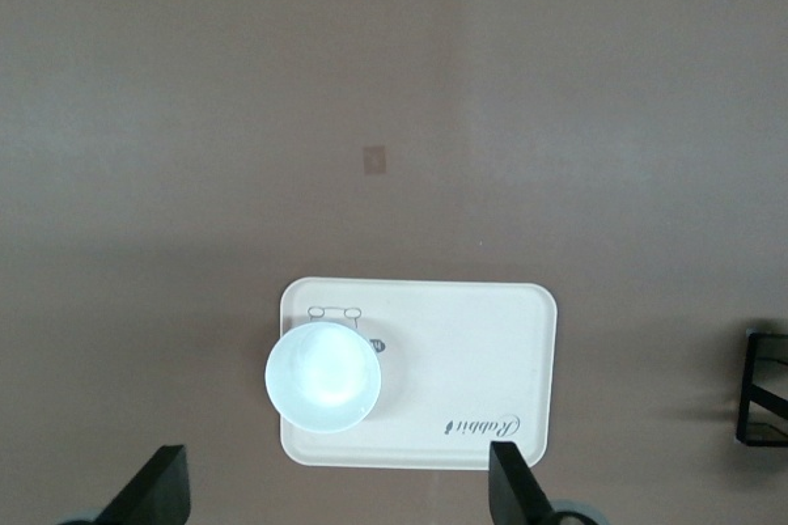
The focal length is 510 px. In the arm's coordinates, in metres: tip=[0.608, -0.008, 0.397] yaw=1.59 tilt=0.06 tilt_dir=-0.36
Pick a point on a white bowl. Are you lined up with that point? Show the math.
White bowl: at (323, 369)
Spot straight below the gripper: (372, 264)
Error right in the picture ≈ -0.056 m
Error up in the picture ≈ -0.115 m
Picture right, in the arm's axes = (cos(yaw), sin(yaw)) = (cos(1.59), sin(1.59)) = (-0.019, 1.000)
Picture up, in the arm's axes = (-sin(yaw), cos(yaw)) = (-1.000, -0.019)
Move = error right × picture right + error up × picture up = -0.056 × (-0.019, 1.000) + (-0.115) × (-1.000, -0.019) = (0.116, -0.054) m
Target = tip + move = (0.608, -0.008) + (0.116, -0.054) = (0.724, -0.062) m
Distance to move = √(0.116² + (-0.054)²) = 0.128 m
Lined up (within 0.02 m)? 0.128 ≥ 0.02, so no
